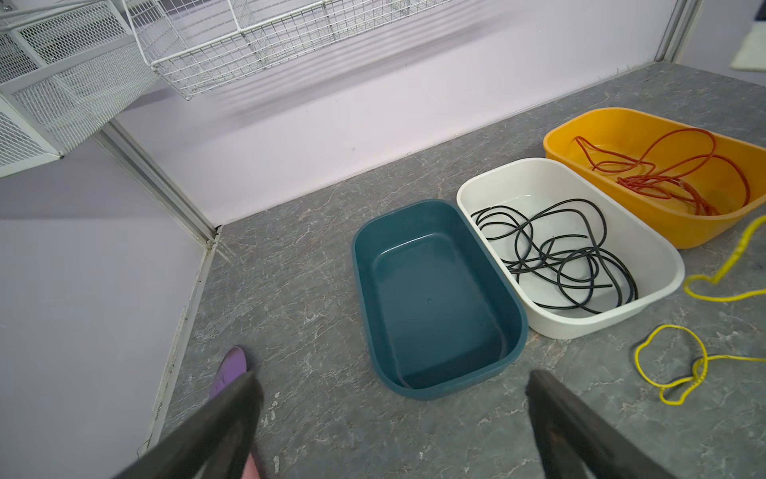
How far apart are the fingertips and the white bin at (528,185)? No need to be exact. 435 mm
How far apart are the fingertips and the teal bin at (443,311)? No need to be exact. 280 mm
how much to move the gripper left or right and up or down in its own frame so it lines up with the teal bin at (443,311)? 77 mm right; 158 mm down
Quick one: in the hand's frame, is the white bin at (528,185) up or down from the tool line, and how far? 41 mm down
